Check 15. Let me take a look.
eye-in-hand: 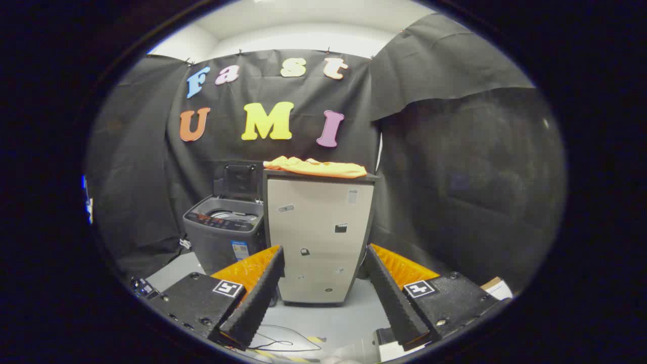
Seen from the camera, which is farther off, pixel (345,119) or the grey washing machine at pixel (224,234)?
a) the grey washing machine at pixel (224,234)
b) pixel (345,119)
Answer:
b)
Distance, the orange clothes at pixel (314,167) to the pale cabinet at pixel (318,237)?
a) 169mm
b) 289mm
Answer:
b)
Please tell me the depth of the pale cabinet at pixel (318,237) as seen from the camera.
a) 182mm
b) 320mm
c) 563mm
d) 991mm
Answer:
c)
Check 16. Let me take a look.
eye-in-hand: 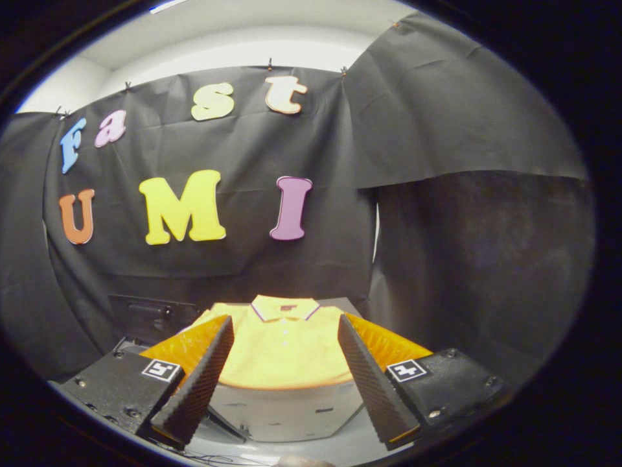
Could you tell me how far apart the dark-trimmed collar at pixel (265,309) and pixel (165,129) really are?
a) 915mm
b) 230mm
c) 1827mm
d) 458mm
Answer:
a)
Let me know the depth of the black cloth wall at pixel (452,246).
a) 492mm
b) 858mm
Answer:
a)
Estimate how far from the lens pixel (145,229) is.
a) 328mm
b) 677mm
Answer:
b)
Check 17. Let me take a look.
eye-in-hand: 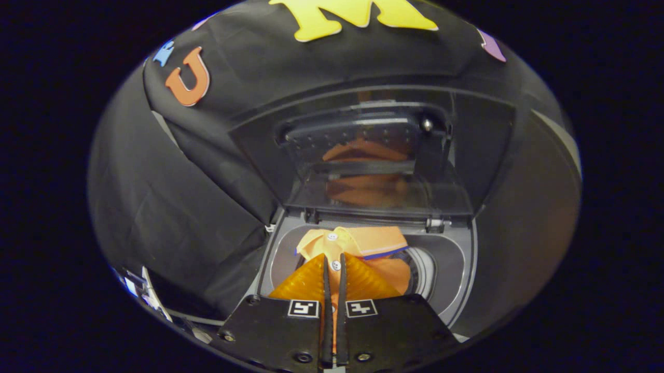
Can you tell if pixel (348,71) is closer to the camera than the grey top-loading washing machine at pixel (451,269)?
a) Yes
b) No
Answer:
b)
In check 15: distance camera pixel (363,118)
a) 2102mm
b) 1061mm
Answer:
b)
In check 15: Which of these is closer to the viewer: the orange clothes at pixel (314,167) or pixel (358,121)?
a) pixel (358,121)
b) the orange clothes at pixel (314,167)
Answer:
b)
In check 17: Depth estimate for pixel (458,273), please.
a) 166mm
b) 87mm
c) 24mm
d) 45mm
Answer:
a)
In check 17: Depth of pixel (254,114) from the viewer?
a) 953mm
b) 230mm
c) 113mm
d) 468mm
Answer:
d)
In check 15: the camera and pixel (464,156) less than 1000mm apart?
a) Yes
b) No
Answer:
a)
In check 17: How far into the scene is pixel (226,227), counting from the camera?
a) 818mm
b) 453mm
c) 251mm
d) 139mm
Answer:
a)
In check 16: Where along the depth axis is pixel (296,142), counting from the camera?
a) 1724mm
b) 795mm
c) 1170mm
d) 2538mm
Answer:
b)
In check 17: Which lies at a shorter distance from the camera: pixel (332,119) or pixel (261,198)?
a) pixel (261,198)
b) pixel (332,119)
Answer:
b)
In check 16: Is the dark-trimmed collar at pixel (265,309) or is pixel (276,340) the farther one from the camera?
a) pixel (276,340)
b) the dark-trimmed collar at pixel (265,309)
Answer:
b)
